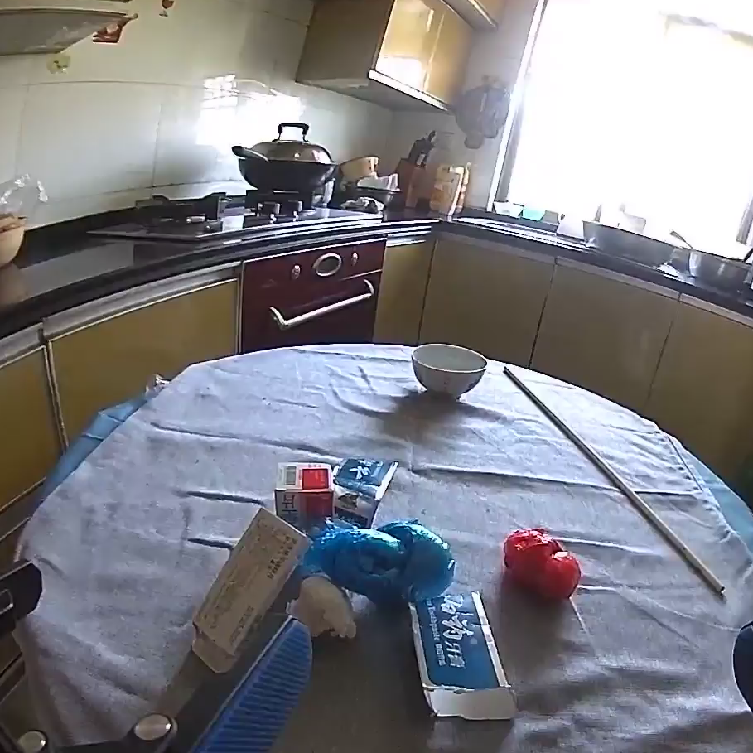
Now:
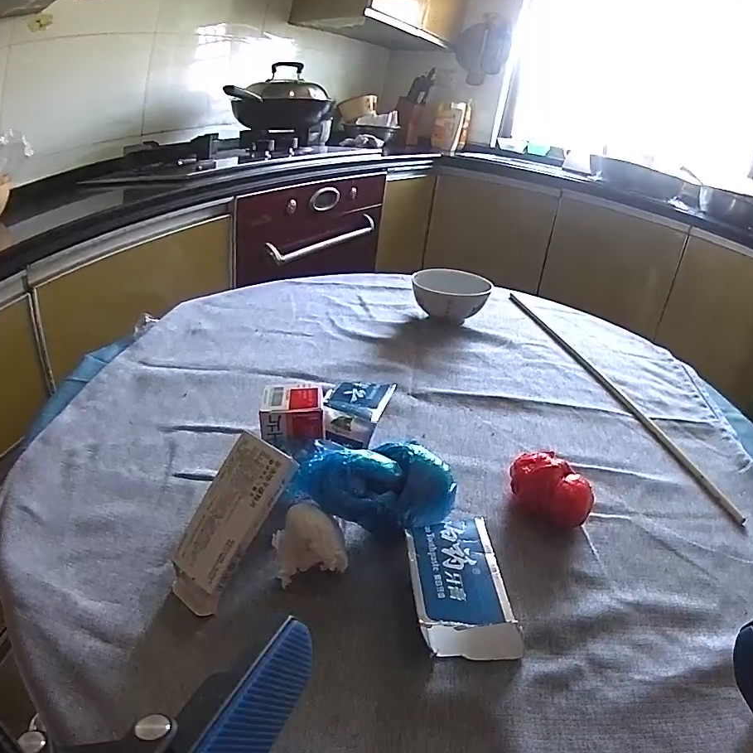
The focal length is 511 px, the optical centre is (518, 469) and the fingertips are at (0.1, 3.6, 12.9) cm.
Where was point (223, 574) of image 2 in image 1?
[243, 637]
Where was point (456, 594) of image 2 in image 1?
[455, 662]
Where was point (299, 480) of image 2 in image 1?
[312, 555]
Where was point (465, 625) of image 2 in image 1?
[464, 688]
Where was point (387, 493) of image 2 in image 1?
[392, 569]
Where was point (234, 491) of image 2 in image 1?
[253, 563]
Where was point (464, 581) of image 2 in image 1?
[462, 650]
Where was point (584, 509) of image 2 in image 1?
[572, 583]
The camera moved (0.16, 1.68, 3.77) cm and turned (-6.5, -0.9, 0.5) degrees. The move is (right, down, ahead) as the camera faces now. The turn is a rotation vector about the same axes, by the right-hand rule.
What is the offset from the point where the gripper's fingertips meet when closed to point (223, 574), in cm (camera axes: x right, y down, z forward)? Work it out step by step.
In image 1: (243, 637)
Lens distortion: noticeable, but triangulation still works here
With the camera's turn undone = (243, 637) rotated by (6.5, 0.9, -0.5) degrees = (262, 576)
Shift in x = 262 - 223 = 39 px
Pixels from centre = 262 - 518 = -256 px
Depth = (focal length * move right - pixels from centre * move ahead) / shift = (511 * 0.16 - (-256) * 3.77) / 39 = (81.76 - (-965.12)) / 39 = 1046.88 / 39 = 26.8 cm
Right of the camera ~ -17.9 cm
Down from the camera ~ 6.4 cm
Offset = (right, down, depth) - fingertips = (-17.9, 6.4, 26.8) - (0.1, 3.6, 12.9) = (-18.0, 2.8, 13.9) cm
Would the fingertips close on that exact spot? no
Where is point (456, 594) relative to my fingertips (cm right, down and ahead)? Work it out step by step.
In image 1: (455, 662)
Lens distortion: too large to triangulate
Estimated depth ~ 29.3 cm
Right of the camera ~ -3.7 cm
Down from the camera ~ 7.4 cm
Offset = (right, down, depth) - fingertips = (-3.7, 7.4, 29.3) - (0.1, 3.6, 12.9) = (-3.8, 3.8, 16.4) cm
Would the fingertips close on that exact spot? no
